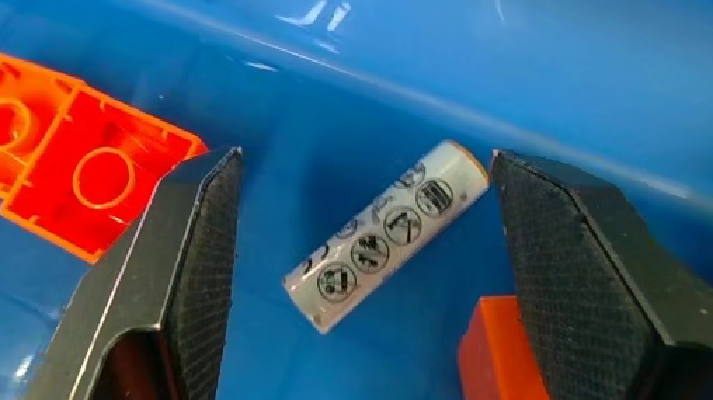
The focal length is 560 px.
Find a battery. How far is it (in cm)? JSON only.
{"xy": [447, 181], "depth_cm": 12.8}
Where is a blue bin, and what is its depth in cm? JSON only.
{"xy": [263, 28], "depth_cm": 14.7}
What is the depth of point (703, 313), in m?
0.059
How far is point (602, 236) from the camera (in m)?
0.068
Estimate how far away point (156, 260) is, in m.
0.066
